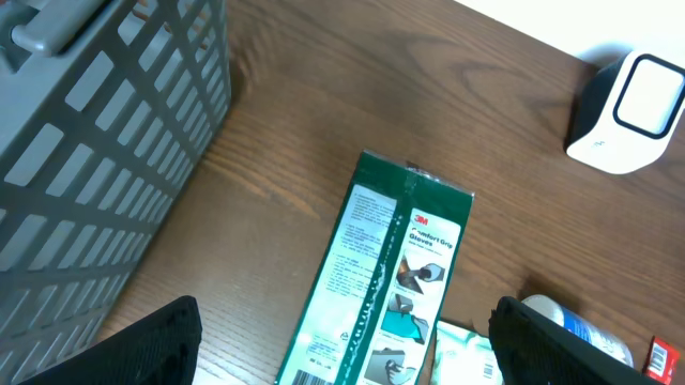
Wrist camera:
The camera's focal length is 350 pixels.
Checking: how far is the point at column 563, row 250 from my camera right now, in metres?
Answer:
0.42 m
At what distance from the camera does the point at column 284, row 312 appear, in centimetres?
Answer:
36 cm
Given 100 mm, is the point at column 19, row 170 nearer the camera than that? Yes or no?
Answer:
no
